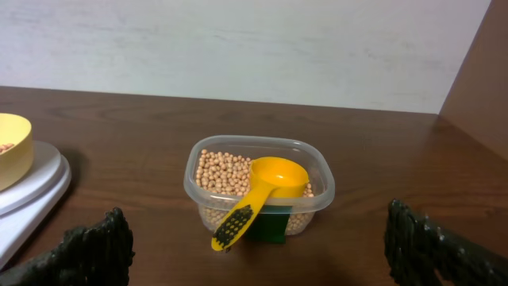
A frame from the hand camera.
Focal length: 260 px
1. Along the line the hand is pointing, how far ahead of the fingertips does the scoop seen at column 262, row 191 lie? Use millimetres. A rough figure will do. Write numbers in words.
one hundred thirty-five millimetres
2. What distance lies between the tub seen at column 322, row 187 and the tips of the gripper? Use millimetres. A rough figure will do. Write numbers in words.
two hundred five millimetres
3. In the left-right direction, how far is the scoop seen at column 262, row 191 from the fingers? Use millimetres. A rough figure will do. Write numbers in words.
ten millimetres right
